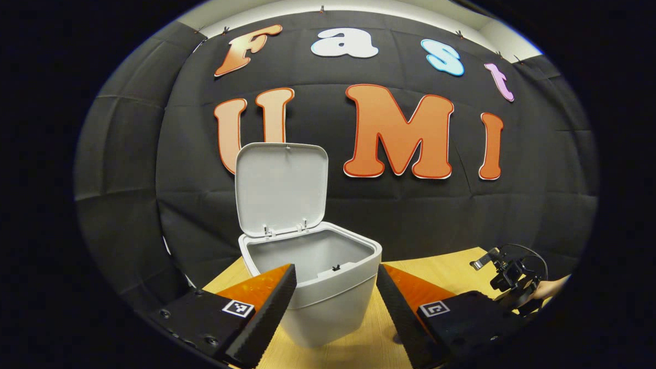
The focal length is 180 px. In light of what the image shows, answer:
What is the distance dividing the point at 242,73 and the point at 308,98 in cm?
33.2

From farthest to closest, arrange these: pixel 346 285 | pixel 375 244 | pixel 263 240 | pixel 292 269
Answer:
1. pixel 263 240
2. pixel 375 244
3. pixel 346 285
4. pixel 292 269

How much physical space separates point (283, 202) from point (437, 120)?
1.734 feet

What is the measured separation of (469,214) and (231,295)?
0.789 meters

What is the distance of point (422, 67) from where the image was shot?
0.423 metres

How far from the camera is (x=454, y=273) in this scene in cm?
48.0

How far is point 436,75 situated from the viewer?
1.378 ft

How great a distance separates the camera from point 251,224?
33.2 centimetres

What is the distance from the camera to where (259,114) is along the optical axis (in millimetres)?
521

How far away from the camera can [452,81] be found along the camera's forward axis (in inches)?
16.29

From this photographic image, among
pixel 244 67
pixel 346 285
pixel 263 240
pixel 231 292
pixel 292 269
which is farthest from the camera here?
pixel 244 67

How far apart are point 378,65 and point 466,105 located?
35.5 cm

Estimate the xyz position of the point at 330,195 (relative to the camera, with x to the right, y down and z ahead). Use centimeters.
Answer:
(0.7, 4.0, 56.2)

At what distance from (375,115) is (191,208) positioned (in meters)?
0.823

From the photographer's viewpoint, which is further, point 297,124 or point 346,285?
point 297,124

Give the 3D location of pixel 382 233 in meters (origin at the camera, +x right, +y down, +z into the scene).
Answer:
(0.198, 0.202, 0.593)

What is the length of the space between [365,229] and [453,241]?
0.423 m

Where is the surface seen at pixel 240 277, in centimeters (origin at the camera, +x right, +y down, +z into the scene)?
(-35.4, 41.8, 54.2)

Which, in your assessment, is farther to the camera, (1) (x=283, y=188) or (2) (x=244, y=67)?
(2) (x=244, y=67)

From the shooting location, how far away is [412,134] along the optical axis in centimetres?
47.3

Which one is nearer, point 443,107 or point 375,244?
point 375,244

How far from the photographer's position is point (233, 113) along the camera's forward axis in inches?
20.74

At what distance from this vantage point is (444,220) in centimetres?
55.7
